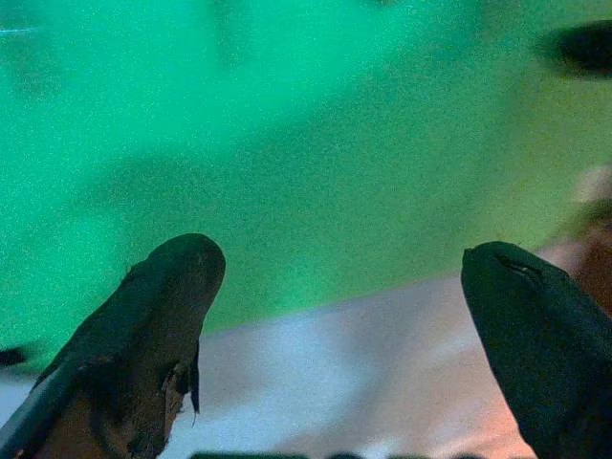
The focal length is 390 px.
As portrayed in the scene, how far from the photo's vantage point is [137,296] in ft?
0.229

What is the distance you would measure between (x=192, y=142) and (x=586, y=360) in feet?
0.734

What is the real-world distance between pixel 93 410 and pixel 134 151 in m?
0.201

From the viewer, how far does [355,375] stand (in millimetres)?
477

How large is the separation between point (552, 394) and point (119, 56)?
0.739 feet

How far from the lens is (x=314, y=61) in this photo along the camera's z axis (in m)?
0.237

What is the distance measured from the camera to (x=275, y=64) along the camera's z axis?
0.229m

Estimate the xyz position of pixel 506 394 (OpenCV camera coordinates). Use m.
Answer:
(0.040, 0.034, 0.079)

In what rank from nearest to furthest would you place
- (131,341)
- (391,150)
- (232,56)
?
(131,341), (232,56), (391,150)

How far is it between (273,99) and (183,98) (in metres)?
0.054

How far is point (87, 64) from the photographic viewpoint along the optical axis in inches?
7.74

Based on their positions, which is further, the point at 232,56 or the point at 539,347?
the point at 232,56

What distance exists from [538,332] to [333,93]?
0.213 m

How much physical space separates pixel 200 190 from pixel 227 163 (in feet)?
0.086

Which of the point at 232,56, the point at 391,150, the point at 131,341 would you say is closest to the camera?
the point at 131,341

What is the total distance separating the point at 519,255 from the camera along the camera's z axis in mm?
85

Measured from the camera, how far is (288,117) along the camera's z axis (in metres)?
0.252

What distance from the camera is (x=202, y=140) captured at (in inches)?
9.45

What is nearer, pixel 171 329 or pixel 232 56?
pixel 171 329

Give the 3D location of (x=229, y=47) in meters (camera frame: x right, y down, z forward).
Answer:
(-0.044, -0.100, 0.215)

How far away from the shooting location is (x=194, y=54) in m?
0.211

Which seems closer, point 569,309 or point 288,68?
point 569,309

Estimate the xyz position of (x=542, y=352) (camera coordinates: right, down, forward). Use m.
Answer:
(0.042, 0.022, 0.069)
